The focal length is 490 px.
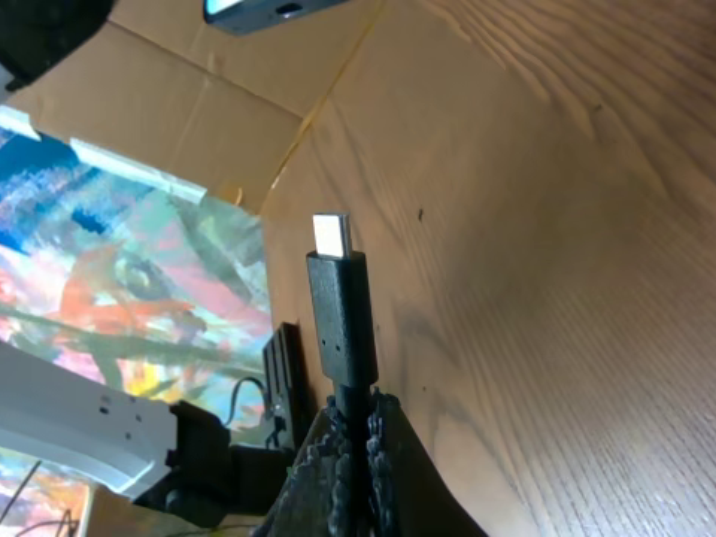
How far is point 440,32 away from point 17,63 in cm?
48.0

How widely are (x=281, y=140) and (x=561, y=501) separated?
72.6 cm

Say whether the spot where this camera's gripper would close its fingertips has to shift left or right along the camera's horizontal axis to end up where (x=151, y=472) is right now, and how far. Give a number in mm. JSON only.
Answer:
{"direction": "left", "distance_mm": 158}

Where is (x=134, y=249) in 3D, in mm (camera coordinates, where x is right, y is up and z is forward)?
(-446, 37, 953)

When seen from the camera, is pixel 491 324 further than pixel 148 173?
No

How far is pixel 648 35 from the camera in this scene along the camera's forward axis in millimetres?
328

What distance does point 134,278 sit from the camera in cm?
99.9

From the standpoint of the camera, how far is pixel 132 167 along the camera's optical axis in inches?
32.88

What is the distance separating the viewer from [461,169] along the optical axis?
452 mm

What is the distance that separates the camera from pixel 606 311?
0.294m

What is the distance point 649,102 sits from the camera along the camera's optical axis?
31.2cm

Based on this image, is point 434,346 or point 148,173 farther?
point 148,173

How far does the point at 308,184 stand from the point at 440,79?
0.293 m

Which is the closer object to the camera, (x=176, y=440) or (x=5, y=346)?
(x=5, y=346)

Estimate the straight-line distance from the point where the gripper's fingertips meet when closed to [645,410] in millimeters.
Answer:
230

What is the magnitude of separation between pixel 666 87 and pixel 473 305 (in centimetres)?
19.4

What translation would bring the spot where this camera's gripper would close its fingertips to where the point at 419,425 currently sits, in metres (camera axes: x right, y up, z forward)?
(0.053, -0.093, 0.300)

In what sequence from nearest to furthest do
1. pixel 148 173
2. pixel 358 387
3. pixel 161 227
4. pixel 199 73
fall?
1. pixel 358 387
2. pixel 199 73
3. pixel 148 173
4. pixel 161 227

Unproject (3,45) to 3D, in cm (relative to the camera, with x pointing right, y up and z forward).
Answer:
(-13.5, 8.5, 17.9)

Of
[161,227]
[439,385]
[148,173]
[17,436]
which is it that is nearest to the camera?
[17,436]

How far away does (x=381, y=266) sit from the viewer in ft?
1.685

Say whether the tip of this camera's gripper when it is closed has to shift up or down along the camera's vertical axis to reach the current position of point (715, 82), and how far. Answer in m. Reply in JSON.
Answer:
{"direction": "up", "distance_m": 0.142}

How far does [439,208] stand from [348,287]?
38.8 cm

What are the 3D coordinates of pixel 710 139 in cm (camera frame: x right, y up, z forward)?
(19.8, 7.3, 27.5)

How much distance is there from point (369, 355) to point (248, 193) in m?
0.865

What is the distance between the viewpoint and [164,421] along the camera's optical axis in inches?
15.60

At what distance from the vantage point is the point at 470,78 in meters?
0.483
